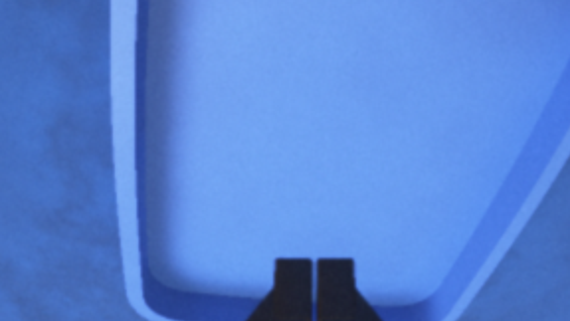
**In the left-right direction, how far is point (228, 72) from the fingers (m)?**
0.03 m left

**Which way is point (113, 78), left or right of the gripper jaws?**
Left

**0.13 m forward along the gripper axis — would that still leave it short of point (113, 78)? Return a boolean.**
False

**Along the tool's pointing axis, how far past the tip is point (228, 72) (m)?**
0.08 m

